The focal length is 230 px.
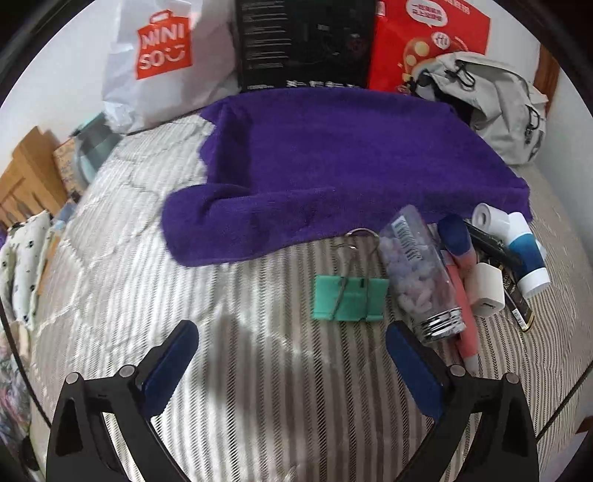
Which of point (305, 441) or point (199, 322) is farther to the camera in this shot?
point (199, 322)

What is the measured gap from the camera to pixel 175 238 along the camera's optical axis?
12.7 cm

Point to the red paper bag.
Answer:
[426, 37]

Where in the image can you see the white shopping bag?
(155, 70)

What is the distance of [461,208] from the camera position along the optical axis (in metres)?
0.153

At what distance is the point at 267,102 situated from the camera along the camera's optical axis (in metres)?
0.235

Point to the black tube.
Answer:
(489, 244)

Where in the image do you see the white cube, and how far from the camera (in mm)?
(487, 289), 108 mm

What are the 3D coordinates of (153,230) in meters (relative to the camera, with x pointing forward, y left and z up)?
(0.168, 0.119, 0.023)

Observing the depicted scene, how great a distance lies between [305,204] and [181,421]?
0.151 meters

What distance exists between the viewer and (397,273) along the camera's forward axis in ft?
0.412

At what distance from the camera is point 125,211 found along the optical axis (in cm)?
18.4

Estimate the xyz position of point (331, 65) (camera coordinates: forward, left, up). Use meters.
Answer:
(0.265, -0.062, 0.308)

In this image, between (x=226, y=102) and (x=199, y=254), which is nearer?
(x=199, y=254)

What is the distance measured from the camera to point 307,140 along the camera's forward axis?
21.7 centimetres

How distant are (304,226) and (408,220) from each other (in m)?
0.065

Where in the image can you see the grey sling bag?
(500,107)

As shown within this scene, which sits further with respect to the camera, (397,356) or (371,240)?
(371,240)

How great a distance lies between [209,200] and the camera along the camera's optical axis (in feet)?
0.404

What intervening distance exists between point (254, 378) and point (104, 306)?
134 mm

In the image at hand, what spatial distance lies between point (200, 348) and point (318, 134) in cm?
23.0

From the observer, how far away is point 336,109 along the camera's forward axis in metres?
0.250

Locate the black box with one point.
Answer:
[304, 40]
